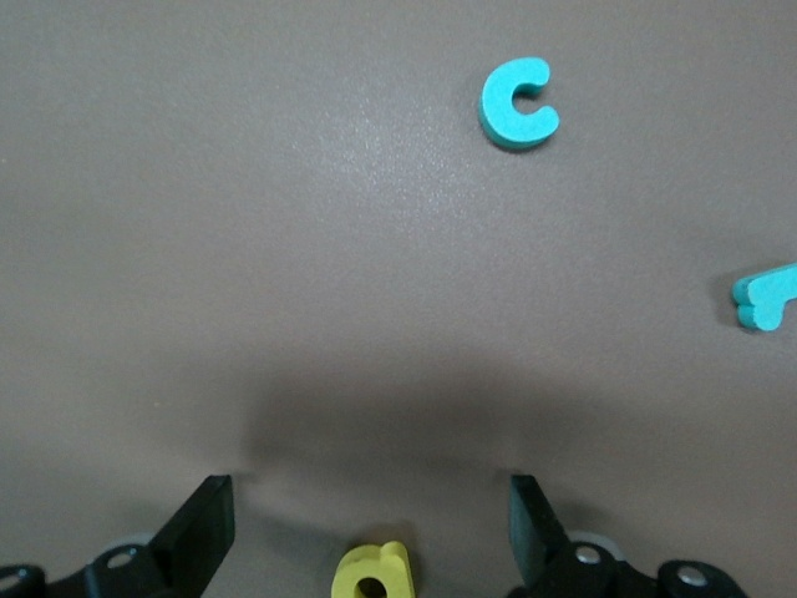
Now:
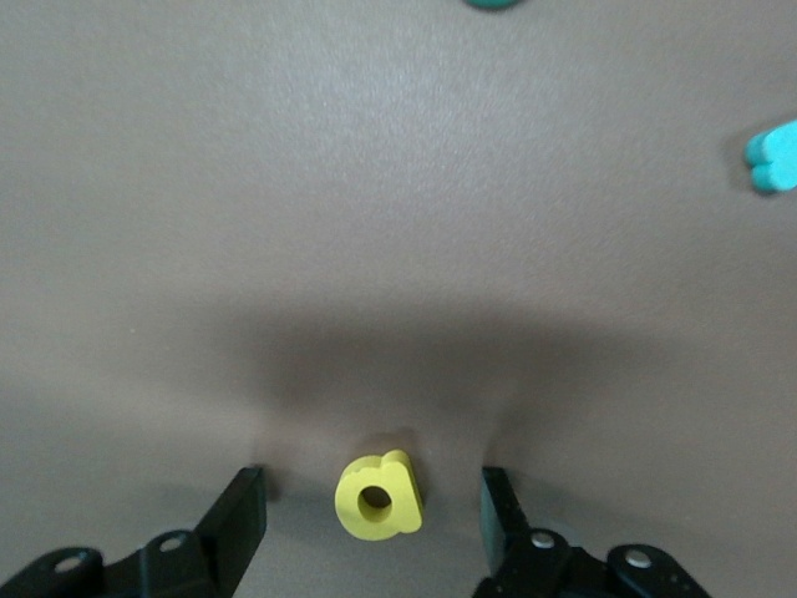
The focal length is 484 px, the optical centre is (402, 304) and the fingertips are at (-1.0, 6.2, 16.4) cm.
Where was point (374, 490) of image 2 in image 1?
[370, 582]
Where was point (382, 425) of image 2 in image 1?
[382, 513]
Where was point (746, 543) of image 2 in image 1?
out of view
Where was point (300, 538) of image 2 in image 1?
out of view
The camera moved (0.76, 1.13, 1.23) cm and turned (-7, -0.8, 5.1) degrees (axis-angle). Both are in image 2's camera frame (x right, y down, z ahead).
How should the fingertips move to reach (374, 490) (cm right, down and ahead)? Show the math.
Match in image 1: (370, 582)
Lens distortion: small
Corrected for the turn = (370, 582) rotated by (7, 0.8, -5.1) degrees = (399, 509)
Parallax in x = 399 − 374 = 25 px
Pixels from centre = 399 − 402 = -3 px
Depth = (focal length × move right − pixels from centre × move ahead) ÷ parallax = (484 × 0.76 − (-3) × 1.23) ÷ 25 = (367.84 − (-3.69)) ÷ 25 = 371.53 ÷ 25 = 14.9 cm
Right of the camera = (x − centre x) × depth ÷ focal length = (374 − 402) × 14.9 ÷ 484 = -0.9 cm
Down from the camera = (y − centre y) × depth ÷ focal length = (490 − 304) × 14.9 ÷ 484 = 5.7 cm
Offset = (right, down, depth) − fingertips = (-0.9, 5.7, 14.9) − (-1.0, 6.2, 16.4) = (0.1, -0.5, -1.5) cm
Would the fingertips close on that exact spot? yes
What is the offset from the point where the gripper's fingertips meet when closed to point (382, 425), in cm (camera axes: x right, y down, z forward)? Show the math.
Match in image 1: (382, 513)
Lens distortion: small
Corrected for the turn = (382, 513) rotated by (7, 0.8, -5.1) degrees = (405, 447)
Parallax in x = 405 − 382 = 23 px
Pixels from centre = 405 − 402 = 3 px
Depth = (focal length × move right − pixels from centre × move ahead) ÷ parallax = (484 × 0.76 − 3 × 1.23) ÷ 23 = (367.84 − 3.69) ÷ 23 = 364.15 ÷ 23 = 15.8 cm
Right of the camera = (x − centre x) × depth ÷ focal length = (382 − 402) × 15.8 ÷ 484 = -0.7 cm
Down from the camera = (y − centre y) × depth ÷ focal length = (425 − 304) × 15.8 ÷ 484 = 4.0 cm
Offset = (right, down, depth) − fingertips = (-0.7, 4.0, 15.8) − (-1.0, 6.2, 16.4) = (0.3, -2.2, -0.6) cm
Would the fingertips close on that exact spot? no
